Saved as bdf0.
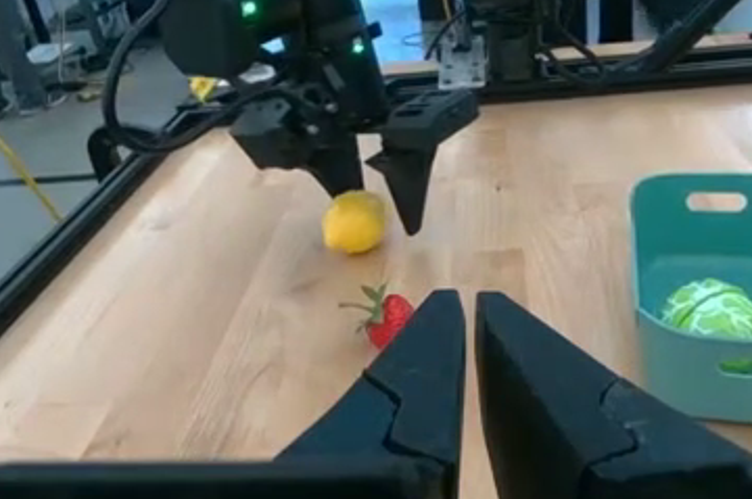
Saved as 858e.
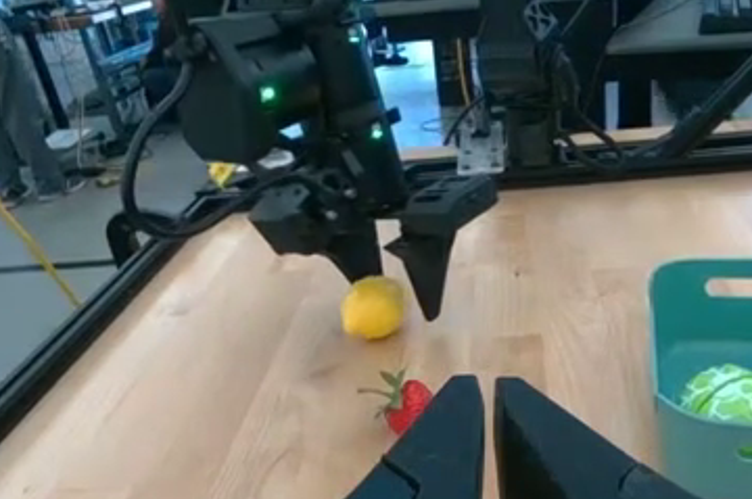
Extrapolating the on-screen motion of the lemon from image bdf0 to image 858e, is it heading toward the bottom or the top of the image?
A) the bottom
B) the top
A)
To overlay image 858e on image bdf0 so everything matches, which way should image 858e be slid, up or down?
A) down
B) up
B)
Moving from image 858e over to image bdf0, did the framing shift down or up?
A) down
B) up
A)
